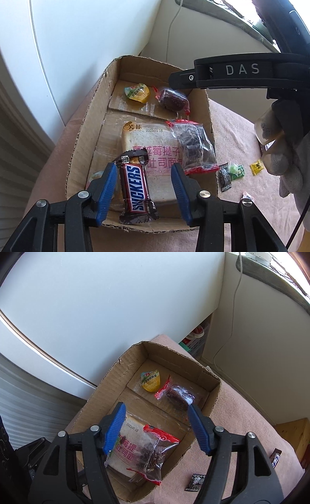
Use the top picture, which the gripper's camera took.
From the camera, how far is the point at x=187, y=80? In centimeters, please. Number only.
13.2
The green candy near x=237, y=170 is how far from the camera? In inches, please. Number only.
9.6
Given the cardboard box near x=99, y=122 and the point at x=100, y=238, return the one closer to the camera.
point at x=100, y=238
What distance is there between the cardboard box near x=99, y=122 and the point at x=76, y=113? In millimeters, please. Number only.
57
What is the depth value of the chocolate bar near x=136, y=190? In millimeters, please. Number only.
140
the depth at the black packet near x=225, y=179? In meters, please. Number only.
0.235
